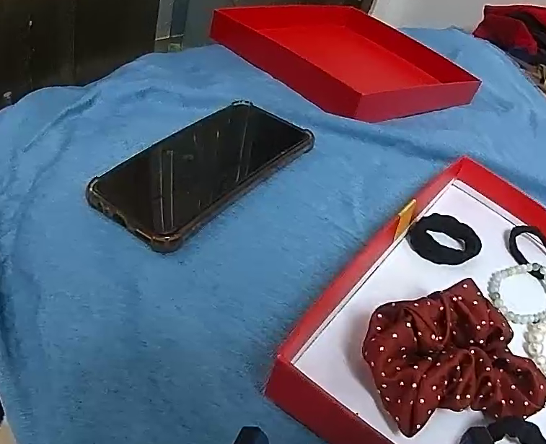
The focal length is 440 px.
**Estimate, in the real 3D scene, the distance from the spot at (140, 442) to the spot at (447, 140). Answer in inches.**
14.8 inches.

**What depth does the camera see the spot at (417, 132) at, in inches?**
15.8 inches.

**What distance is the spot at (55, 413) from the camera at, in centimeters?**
17.3 centimeters.

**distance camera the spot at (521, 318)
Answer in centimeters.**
23.9 centimeters.

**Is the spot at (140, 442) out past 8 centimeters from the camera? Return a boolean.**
True

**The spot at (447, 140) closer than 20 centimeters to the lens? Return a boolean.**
False

